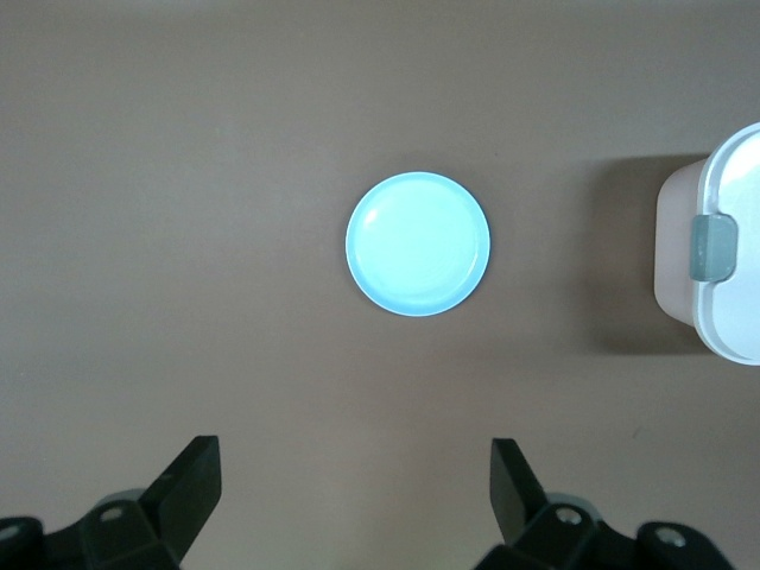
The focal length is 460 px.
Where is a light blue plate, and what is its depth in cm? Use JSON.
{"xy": [417, 245], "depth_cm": 60.8}
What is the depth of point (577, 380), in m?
0.626
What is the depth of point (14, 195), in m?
0.640
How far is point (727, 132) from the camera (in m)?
0.576
